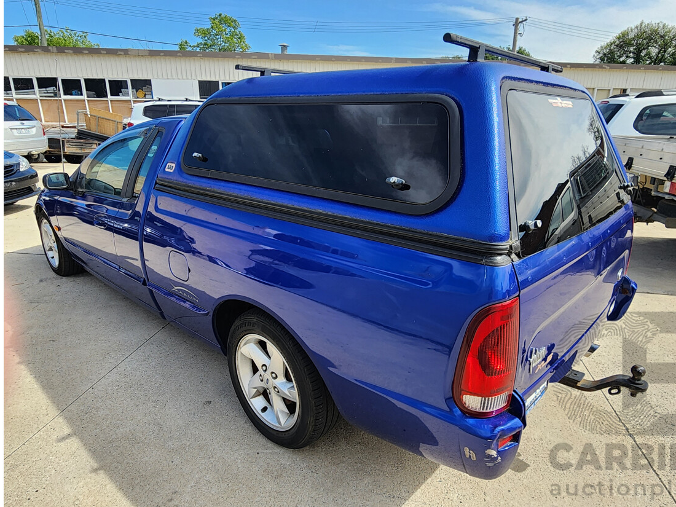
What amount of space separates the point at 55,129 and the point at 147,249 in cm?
1565

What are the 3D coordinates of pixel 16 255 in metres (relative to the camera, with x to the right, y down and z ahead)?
(-4.08, 0.02, 5.55)

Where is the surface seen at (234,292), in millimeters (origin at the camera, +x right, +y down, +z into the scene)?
(-551, 206, 2317)

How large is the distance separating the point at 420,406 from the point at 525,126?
1.21 metres

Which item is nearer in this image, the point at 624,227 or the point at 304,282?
the point at 304,282

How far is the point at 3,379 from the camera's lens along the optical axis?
3.05 metres

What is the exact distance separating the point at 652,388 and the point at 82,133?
1371cm

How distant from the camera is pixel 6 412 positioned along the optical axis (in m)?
2.74

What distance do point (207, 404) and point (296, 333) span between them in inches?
45.2

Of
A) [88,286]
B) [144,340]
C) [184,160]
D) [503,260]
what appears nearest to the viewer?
[503,260]

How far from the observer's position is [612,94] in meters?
25.1

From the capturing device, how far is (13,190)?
25.5 feet

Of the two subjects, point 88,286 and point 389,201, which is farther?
point 88,286

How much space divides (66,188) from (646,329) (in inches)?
209

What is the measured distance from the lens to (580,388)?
229cm

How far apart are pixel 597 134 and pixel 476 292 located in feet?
5.40

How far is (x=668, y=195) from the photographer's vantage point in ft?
16.4

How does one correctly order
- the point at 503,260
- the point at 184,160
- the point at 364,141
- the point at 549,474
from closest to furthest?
1. the point at 503,260
2. the point at 364,141
3. the point at 549,474
4. the point at 184,160

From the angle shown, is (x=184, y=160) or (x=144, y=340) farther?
(x=144, y=340)

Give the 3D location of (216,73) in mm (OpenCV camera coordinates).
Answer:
(-6159, -9094, 22007)

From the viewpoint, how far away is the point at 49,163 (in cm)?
1420

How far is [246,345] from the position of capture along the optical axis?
8.04ft

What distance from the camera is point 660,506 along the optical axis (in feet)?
6.90
